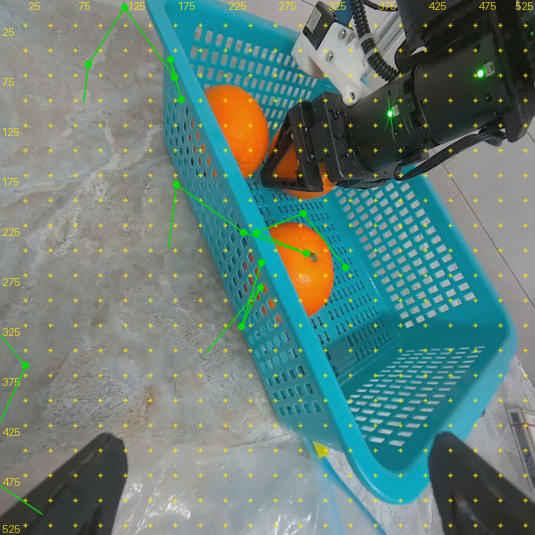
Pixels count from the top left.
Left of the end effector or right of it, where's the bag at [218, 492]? left
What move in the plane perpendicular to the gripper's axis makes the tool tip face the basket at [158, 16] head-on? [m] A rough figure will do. left: 0.08 metres, up: 0.13 metres
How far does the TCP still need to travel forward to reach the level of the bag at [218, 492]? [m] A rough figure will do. 0.06 metres
